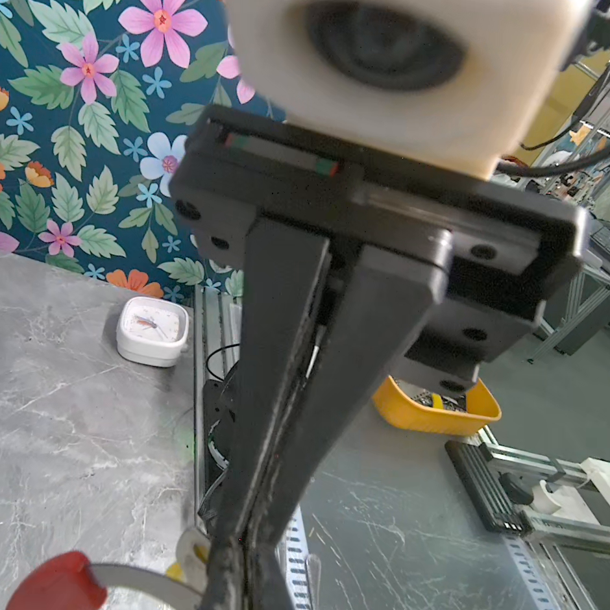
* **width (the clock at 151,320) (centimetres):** 9
